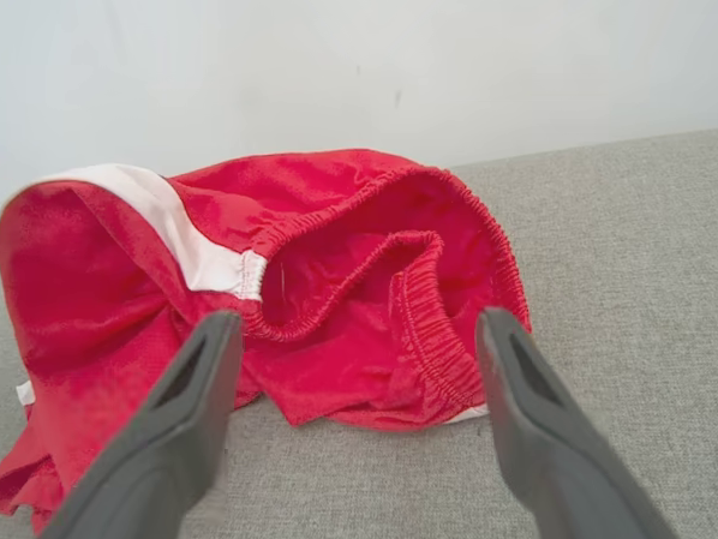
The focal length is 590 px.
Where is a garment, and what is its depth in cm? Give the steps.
Location: (343, 244)
Edge pixels: (23, 359), (502, 231)
Size in the image = sqrt((502 - 23)^2 + (359 - 231)^2) = 496 px
Real size ≈ 20.5 cm
Distance from the camera = focal length * real size / size in the image = 590 * 20.5 / 496 = 24.4 cm
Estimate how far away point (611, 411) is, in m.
0.217
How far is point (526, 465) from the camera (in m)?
0.082
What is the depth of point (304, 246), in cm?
24.4
